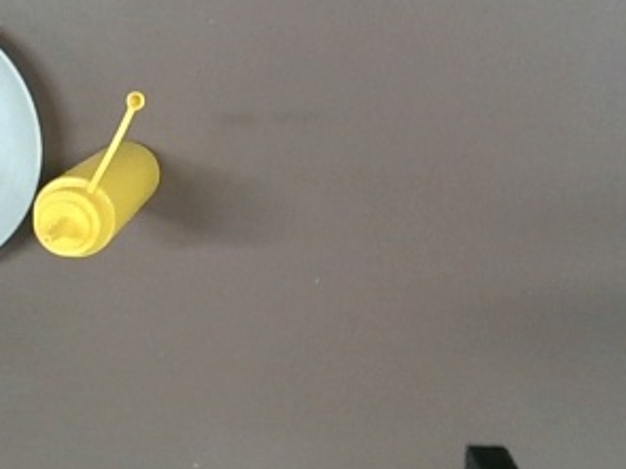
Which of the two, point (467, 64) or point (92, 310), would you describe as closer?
point (467, 64)

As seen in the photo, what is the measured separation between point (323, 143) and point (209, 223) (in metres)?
0.104

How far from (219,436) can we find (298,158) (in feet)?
0.754

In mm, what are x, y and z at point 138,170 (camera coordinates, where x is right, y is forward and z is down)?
(-113, 527, -42)

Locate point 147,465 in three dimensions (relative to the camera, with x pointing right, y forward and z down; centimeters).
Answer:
(-13.2, 66.2, 18.2)

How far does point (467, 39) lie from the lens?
1.866ft

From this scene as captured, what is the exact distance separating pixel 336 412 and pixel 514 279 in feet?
0.558

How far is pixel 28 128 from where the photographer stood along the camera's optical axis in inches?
22.74

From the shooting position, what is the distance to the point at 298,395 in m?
0.643

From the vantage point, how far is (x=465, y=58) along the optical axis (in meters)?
0.572

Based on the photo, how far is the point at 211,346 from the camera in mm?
633

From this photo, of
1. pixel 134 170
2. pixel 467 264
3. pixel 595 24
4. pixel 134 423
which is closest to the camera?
pixel 134 170

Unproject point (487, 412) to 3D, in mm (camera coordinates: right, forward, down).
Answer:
(132, 645, 135)

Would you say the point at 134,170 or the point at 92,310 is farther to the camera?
the point at 92,310

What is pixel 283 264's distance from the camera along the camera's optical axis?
2.014ft

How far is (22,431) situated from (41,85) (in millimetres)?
276

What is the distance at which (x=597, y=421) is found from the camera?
0.645 meters

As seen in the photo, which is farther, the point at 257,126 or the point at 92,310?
the point at 92,310

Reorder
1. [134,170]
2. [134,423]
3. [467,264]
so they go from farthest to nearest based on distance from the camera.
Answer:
[134,423]
[467,264]
[134,170]

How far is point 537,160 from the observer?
0.591m

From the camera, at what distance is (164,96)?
582 millimetres

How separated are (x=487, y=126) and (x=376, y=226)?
10.7 centimetres

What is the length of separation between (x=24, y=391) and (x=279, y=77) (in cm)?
31.7
